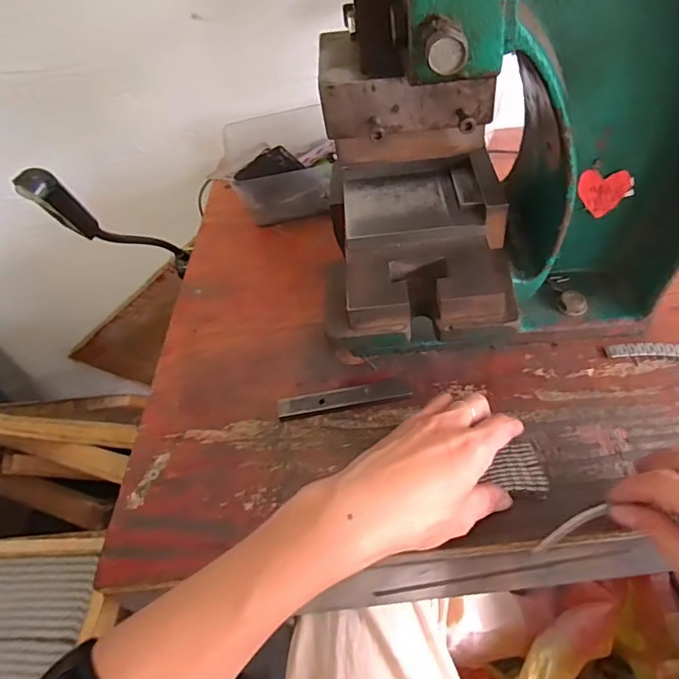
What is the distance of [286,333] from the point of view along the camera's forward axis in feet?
1.52

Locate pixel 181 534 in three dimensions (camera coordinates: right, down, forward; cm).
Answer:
(-9.7, 12.1, 35.9)

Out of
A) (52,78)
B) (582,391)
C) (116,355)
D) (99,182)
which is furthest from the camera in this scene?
(116,355)

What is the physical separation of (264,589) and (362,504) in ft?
0.18

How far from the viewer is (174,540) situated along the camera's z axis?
356 millimetres

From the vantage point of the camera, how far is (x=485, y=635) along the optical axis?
555 millimetres

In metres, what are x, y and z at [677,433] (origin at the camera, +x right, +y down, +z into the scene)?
(0.241, 0.065, 0.343)

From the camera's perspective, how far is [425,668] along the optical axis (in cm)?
45.8

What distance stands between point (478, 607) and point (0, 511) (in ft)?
2.79

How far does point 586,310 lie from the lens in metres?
0.40

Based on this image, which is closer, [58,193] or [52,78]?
[58,193]

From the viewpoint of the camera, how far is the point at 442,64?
196 millimetres

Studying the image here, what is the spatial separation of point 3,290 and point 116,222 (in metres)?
0.36

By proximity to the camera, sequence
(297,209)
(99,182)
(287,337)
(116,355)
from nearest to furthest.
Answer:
(287,337)
(297,209)
(99,182)
(116,355)

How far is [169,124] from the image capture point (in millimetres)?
653

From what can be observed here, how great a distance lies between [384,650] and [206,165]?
1.912ft

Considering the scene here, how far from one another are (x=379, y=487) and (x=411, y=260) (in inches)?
6.10

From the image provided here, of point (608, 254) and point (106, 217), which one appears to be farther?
point (106, 217)

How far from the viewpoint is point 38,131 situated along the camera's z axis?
65.8cm

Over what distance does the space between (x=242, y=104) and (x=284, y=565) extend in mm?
552

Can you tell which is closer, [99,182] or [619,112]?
[619,112]

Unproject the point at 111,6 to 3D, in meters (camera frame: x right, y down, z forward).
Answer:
(-0.246, -0.368, 0.549)

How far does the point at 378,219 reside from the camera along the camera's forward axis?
360mm
